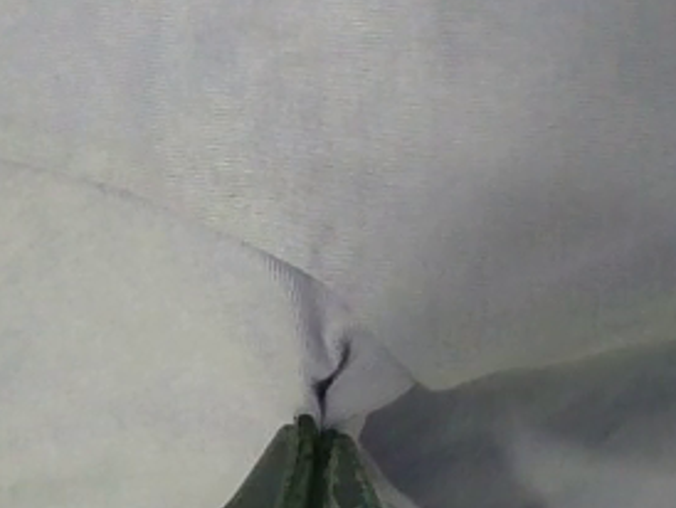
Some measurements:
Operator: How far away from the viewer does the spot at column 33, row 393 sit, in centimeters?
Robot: 19.5 cm.
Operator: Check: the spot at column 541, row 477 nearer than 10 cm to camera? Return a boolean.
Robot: False
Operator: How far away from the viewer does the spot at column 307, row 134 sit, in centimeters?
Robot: 16.6 cm.
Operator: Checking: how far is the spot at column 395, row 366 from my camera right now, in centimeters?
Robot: 17.6 cm.
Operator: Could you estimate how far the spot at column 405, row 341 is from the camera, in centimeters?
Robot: 17.3 cm.
